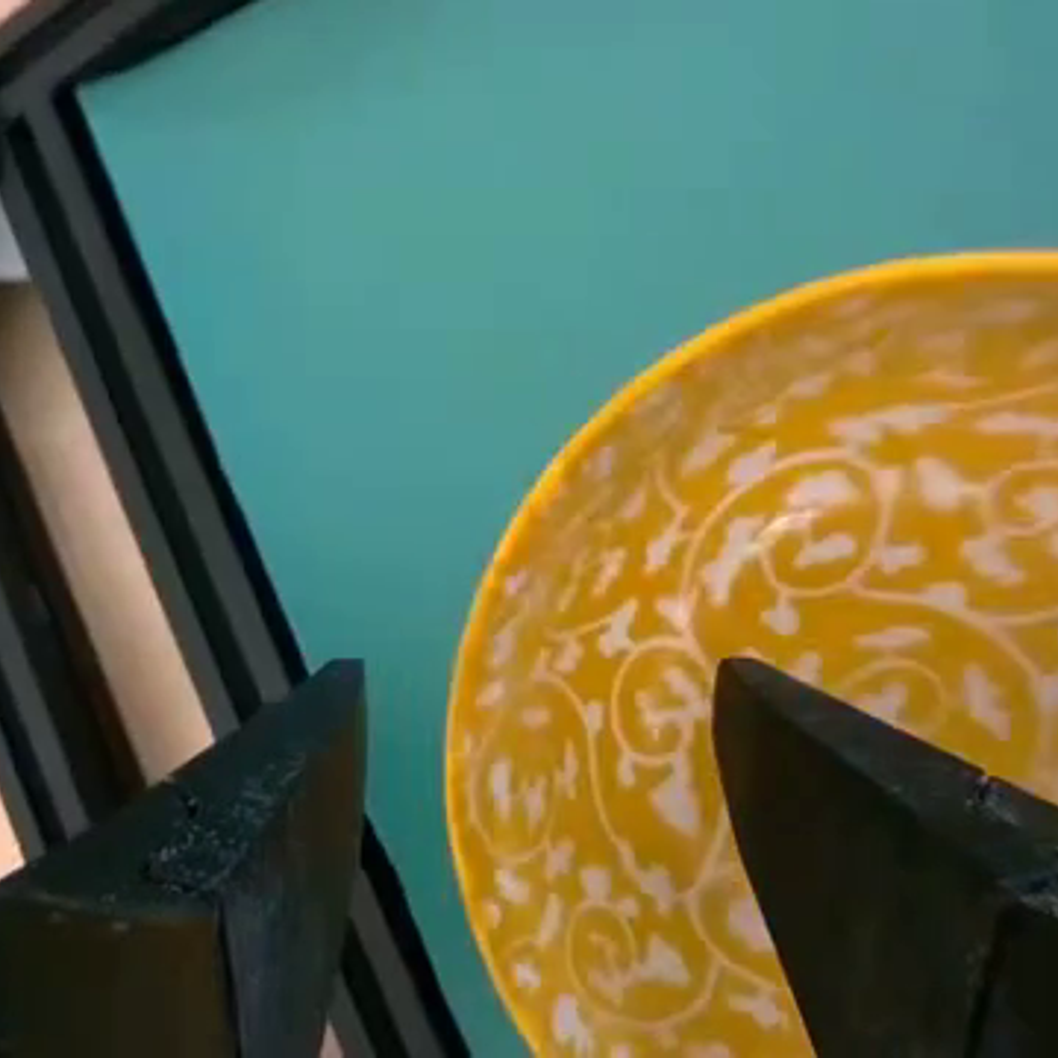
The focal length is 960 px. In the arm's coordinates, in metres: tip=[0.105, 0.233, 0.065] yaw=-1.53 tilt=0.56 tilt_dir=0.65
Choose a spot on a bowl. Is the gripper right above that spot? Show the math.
Bowl: at (985, 486)
Where the gripper would land: (574, 695)
Offset right in the image ≈ 0.050 m
Offset up in the image ≈ 0.025 m
Image right, in the arm's axes = (cos(yaw), sin(yaw)) = (cos(-1.53), sin(-1.53)) = (0.041, -0.999)
Image up, in the arm's axes = (-sin(yaw), cos(yaw)) = (0.999, 0.041)
Move = offset right × image right + offset up × image up = 0.050 × (0.041, -0.999) + 0.025 × (0.999, 0.041) = (0.027, -0.049) m
Target = tip + move = (0.105, 0.233) + (0.027, -0.049) = (0.132, 0.184) m
Length of the move = √(0.027² + (-0.049)²) = 0.056 m
Lined up (within 0.02 m)? 0.056 ≥ 0.02, so no
